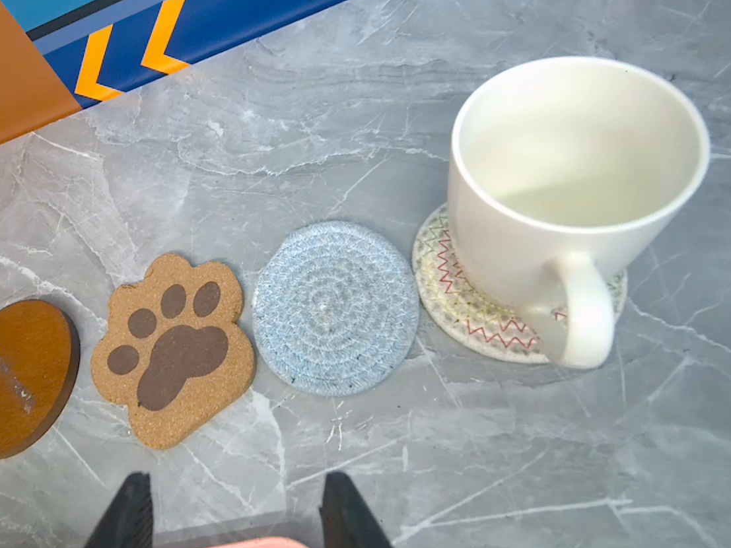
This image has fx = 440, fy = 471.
Which is at a greater distance from the camera, the surface at (386,499) or the surface at (364,170)?
A. the surface at (386,499) B. the surface at (364,170)
Answer:
B.
Determine whether the surface at (273,461) or the surface at (156,85) is closer to the camera.
A. the surface at (273,461) B. the surface at (156,85)
Answer:
A.
The surface at (390,383) is how far from the camera?
A. 0.16 m B. 0.75 m C. 0.45 m D. 0.27 m
Answer:
D.
How far is the surface at (70,292) from me, looking through this camera?
A. 0.19 m B. 0.31 m C. 0.08 m D. 0.12 m
Answer:
B.
Depth to the surface at (531,521), please.
A. 0.24 m B. 0.47 m
Answer:
A.
Kindly provide the distance between the surface at (531,521) and the surface at (273,461).
A. 0.26 m B. 0.13 m
Answer:
B.
